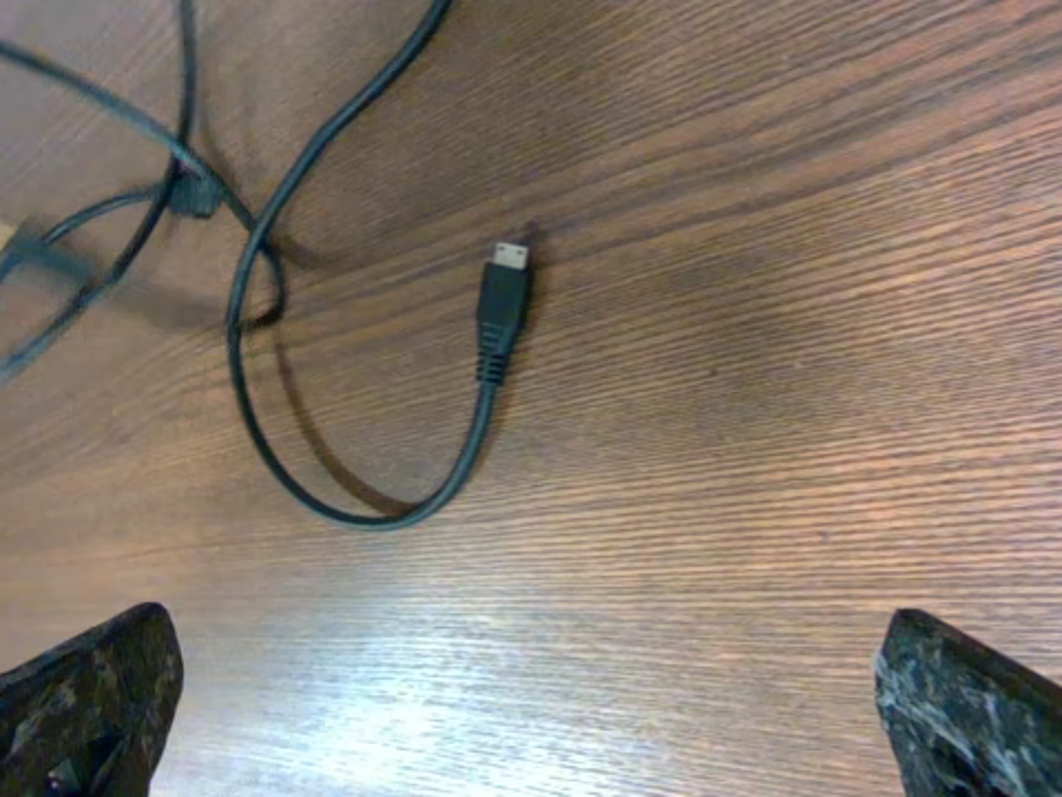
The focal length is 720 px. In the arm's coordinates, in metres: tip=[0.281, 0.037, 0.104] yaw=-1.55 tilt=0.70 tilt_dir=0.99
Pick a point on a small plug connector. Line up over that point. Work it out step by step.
Small plug connector: pixel (505, 291)
Spot straight below the gripper: (782, 508)
Offset right in the image ≈ -0.085 m
Offset up in the image ≈ 0.060 m
Image right, in the arm's axes = (cos(yaw), sin(yaw)) = (cos(-1.55), sin(-1.55)) = (0.021, -1.000)
Image up, in the arm's axes = (-sin(yaw), cos(yaw)) = (1.000, 0.021)
Move = offset right * image right + offset up * image up = -0.085 * (0.021, -1.000) + 0.060 * (1.000, 0.021) = (0.058, 0.086) m
Target = tip + move = (0.281, 0.037) + (0.058, 0.086) = (0.339, 0.123) m
Distance to move = sqrt(0.058^2 + 0.086^2) = 0.104 m
Already lined up (within 0.02 m)? 0.104 >= 0.02, so no
